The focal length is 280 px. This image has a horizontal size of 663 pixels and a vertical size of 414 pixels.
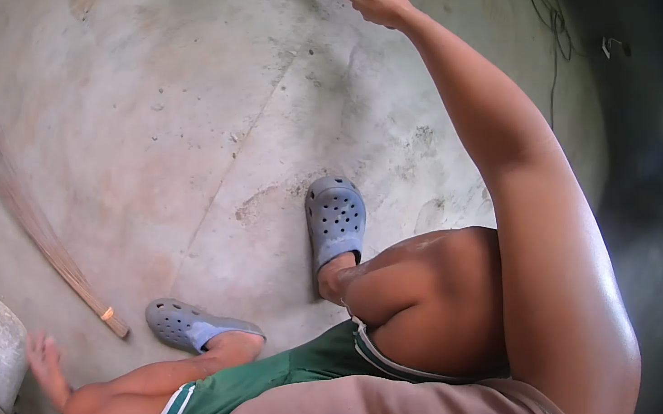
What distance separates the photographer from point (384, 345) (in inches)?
10.13

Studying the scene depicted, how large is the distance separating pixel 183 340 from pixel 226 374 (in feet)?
0.79

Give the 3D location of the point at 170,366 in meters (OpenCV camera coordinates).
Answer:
(-0.240, 0.255, 0.331)

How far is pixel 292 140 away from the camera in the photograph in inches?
20.69

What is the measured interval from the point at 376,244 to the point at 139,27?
706mm

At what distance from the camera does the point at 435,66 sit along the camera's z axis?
0.30 meters

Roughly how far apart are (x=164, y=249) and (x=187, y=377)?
0.925 ft

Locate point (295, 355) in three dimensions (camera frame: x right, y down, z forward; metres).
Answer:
(-0.055, 0.255, 0.428)

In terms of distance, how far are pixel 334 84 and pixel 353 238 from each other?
12.24 inches

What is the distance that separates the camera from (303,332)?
2.279 ft

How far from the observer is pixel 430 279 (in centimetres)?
24.1

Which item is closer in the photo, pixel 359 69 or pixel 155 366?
pixel 155 366

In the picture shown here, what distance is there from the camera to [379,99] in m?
0.56

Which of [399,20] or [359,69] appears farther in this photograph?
[359,69]

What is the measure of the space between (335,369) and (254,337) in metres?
0.33

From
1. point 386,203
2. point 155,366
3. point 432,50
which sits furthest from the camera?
point 386,203

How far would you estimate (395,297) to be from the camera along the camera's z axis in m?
0.26

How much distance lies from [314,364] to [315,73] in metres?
0.51

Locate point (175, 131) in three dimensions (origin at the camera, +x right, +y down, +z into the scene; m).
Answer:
(-0.281, -0.141, 0.441)

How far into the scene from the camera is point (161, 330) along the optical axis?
1.642 ft

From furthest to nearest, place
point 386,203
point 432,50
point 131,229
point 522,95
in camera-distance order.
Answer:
point 386,203 > point 131,229 > point 432,50 > point 522,95

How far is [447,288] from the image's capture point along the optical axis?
218 mm
